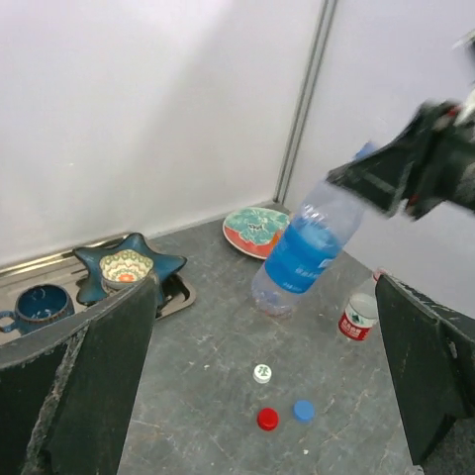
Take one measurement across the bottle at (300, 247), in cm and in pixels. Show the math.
Actual size: about 6.0 cm
Edge pixels: (283, 234), (327, 267)
Size in pixels = sqrt((327 - 283)^2 + (267 - 234)^2) = 55 px
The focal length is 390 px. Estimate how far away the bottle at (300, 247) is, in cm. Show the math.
Distance = focal length * actual size / size in pixels = 390 * 6.0 / 55 = 42.5 cm
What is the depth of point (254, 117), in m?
0.951
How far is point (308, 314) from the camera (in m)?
0.794
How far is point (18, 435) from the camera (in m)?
0.068
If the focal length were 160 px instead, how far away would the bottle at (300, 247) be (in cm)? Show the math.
Distance = focal length * actual size / size in pixels = 160 * 6.0 / 55 = 17.5 cm
